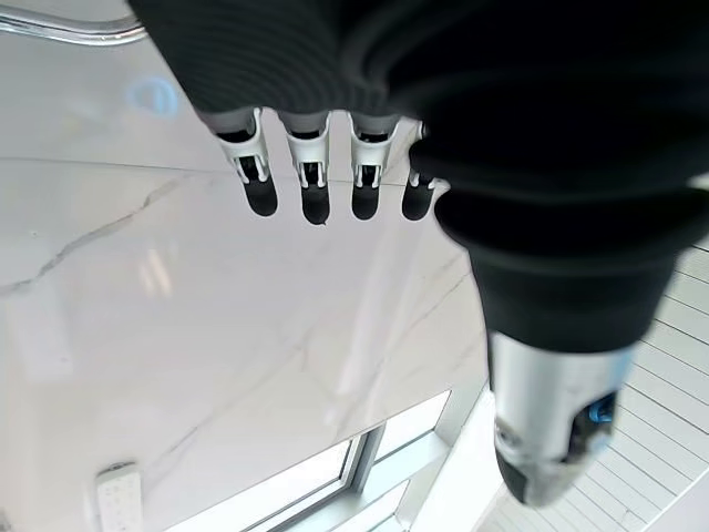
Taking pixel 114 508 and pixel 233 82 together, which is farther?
pixel 114 508

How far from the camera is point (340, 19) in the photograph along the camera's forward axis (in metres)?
0.05

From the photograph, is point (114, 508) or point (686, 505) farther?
point (686, 505)

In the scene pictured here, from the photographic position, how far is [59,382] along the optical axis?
1.572 feet

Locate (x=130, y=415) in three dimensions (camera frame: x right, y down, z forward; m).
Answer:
(-0.380, 0.210, 0.569)

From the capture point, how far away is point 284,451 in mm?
885

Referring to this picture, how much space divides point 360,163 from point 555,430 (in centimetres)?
11.7

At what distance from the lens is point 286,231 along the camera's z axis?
0.57 metres

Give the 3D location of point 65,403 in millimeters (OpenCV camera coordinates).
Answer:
(-427, 169, 498)

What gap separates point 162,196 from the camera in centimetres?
44.2

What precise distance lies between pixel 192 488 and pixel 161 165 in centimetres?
67.5

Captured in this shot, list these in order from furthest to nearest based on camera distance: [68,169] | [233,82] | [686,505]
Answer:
[686,505] > [68,169] > [233,82]

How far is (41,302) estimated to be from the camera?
42.1 centimetres

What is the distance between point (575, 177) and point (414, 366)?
1074mm

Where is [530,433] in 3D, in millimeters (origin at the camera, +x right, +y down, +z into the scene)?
(29, 26, 61)

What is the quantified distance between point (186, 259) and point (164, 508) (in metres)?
0.58

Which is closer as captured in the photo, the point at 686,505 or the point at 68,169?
the point at 68,169

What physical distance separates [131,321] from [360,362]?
20.90 inches

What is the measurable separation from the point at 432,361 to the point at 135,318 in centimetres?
87.0

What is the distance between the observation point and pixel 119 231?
43.3 centimetres

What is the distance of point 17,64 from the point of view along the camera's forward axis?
316 mm

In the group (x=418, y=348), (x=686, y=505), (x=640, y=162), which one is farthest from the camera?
(x=686, y=505)

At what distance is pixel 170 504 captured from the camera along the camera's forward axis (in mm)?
731
